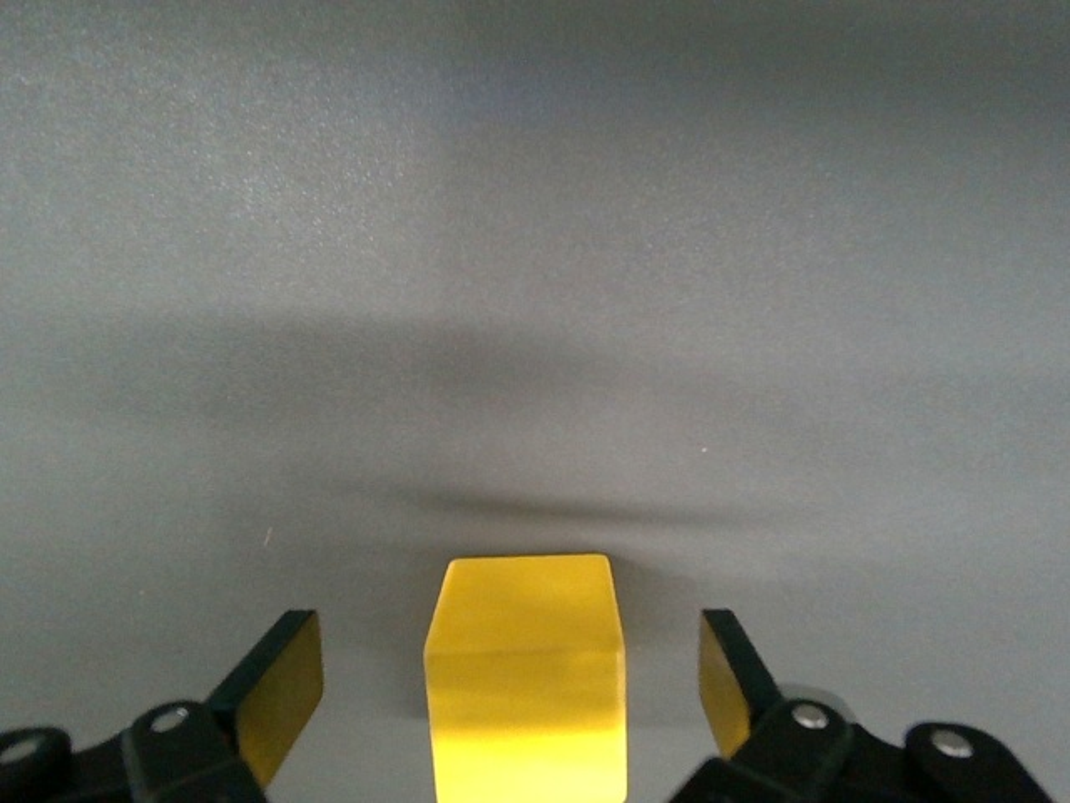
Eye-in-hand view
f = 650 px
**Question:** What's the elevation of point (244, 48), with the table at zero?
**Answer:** 0.000 m

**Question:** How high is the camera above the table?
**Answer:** 0.191 m

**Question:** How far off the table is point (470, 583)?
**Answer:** 0.018 m

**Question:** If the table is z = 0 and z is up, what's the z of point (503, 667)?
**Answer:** 0.052 m

